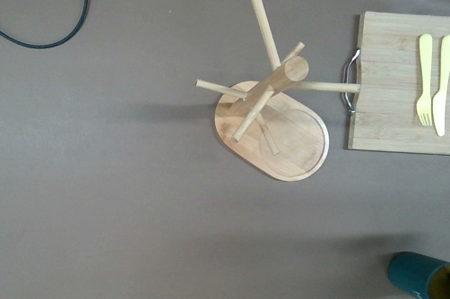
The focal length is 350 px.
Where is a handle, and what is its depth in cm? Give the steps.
Location: (426, 39)
Opposite edges: (424, 90), (426, 33)
Size in pixels = √((426 − 424)² + (90 − 33)²) = 57 px
Actual size ≈ 9.8 cm
Depth = focal length × actual size / size in pixels = 350 × 9.8 / 57 = 60.2 cm
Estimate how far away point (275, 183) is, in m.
0.641
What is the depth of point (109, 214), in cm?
63.7
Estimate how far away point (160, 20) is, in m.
0.610
